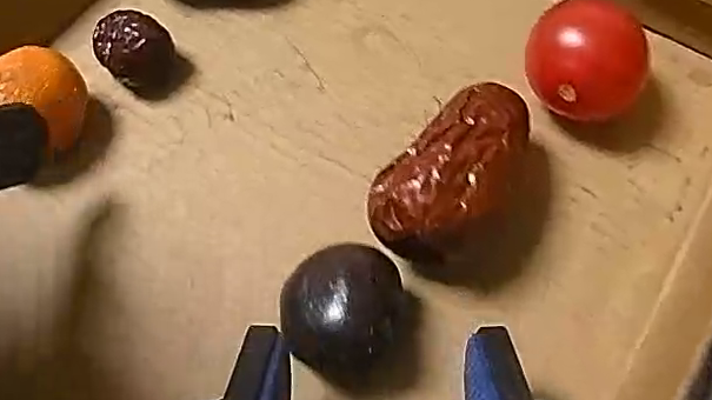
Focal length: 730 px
Question: Tell me how wide the red date seen at (456, 174) is.
Answer: 2.2 centimetres.

Question: Estimate depth: the orange seen at (37, 79).
Answer: 16.5 centimetres.

